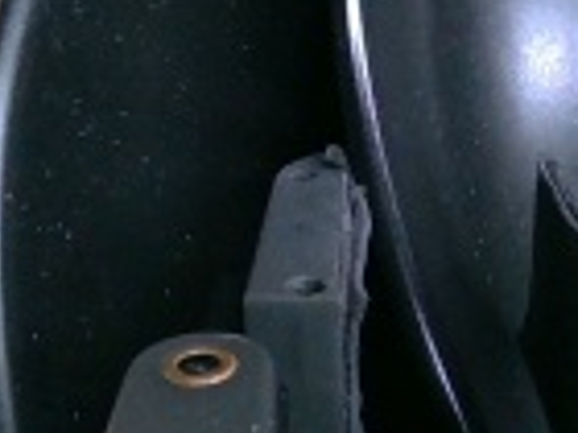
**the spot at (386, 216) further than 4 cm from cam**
yes

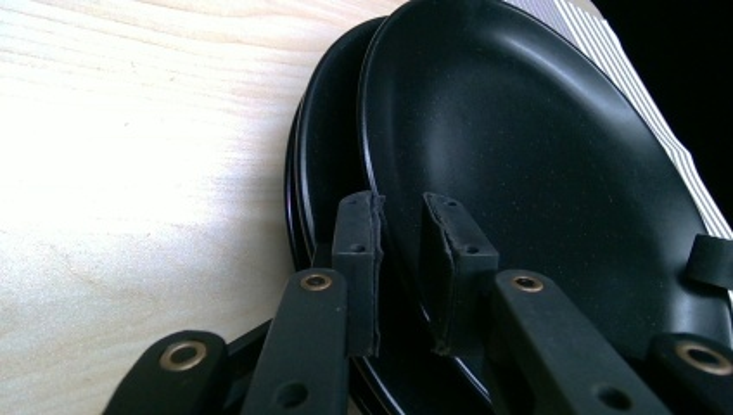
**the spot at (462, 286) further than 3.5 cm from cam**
yes

